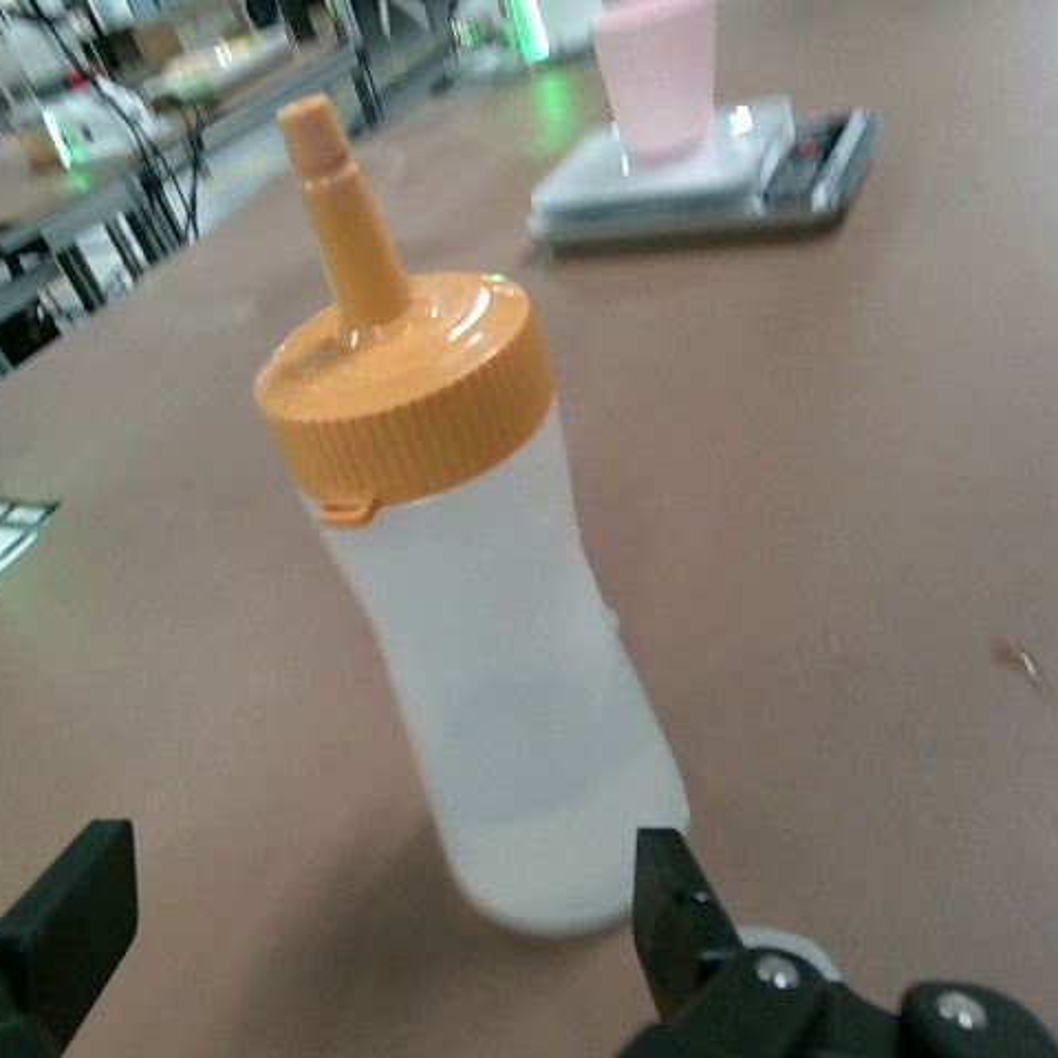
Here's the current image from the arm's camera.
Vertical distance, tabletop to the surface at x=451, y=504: 5.4 inches
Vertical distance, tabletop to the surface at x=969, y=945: 0.0 inches
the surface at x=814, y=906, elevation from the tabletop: 0.0 inches
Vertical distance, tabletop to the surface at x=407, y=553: 5.1 inches
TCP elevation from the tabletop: 3.3 inches
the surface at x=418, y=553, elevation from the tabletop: 5.1 inches
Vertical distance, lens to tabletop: 8.7 inches
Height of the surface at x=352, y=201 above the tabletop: 7.3 inches
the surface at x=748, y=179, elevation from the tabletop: 1.2 inches
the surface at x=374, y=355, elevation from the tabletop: 6.4 inches
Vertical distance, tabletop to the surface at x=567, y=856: 1.1 inches
